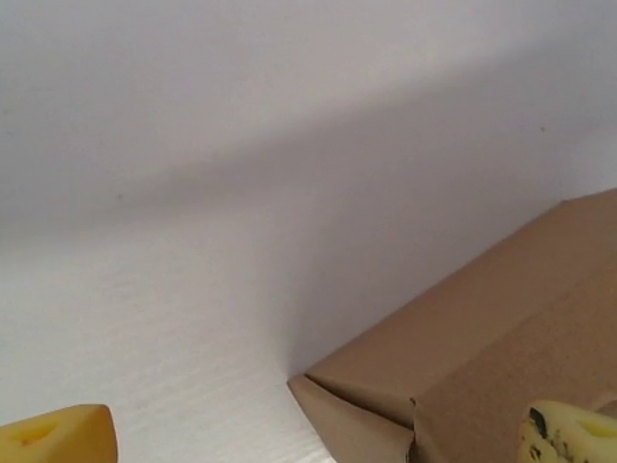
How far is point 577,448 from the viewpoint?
0.252 ft

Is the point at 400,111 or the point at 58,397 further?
the point at 400,111

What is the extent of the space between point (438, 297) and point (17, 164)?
0.155m

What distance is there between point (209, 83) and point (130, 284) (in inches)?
3.10

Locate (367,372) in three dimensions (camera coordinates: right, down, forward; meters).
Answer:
(0.017, 0.041, 0.158)

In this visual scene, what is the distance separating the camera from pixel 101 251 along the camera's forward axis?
0.623ft

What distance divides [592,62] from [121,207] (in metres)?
0.226

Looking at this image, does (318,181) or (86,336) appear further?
(318,181)

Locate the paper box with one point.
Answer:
(567,314)

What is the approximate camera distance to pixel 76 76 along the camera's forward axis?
189 millimetres

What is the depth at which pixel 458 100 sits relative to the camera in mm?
237

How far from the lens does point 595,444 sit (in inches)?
2.98

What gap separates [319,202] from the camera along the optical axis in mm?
216

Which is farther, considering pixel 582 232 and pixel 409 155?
pixel 409 155

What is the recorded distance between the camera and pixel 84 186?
0.620 ft

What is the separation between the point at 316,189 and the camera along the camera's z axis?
21.6 centimetres

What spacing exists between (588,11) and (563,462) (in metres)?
0.249

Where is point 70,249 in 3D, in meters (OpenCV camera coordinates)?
(-0.081, 0.006, 0.187)
